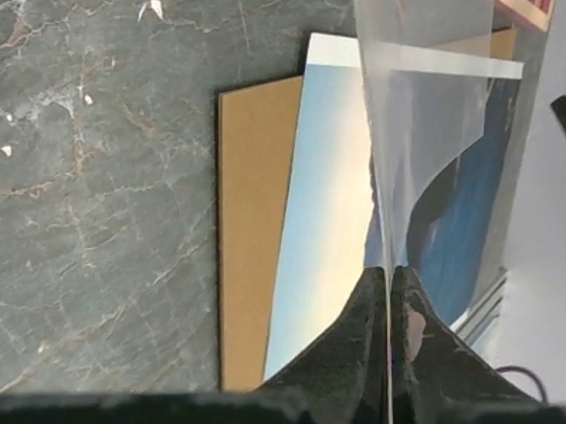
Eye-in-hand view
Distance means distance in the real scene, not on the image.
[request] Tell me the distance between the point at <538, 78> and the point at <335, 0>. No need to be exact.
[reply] It's about 48 cm.
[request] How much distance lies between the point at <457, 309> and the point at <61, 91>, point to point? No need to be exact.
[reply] Around 51 cm.
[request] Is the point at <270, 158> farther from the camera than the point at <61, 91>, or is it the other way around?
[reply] The point at <270, 158> sits farther back.
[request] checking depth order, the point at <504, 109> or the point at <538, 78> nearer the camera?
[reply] The point at <504, 109> is closer.
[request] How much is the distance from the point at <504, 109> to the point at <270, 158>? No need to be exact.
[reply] Just about 38 cm.
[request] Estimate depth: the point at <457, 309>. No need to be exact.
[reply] Approximately 63 cm.
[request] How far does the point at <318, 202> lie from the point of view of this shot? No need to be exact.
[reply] The depth is 35 cm.
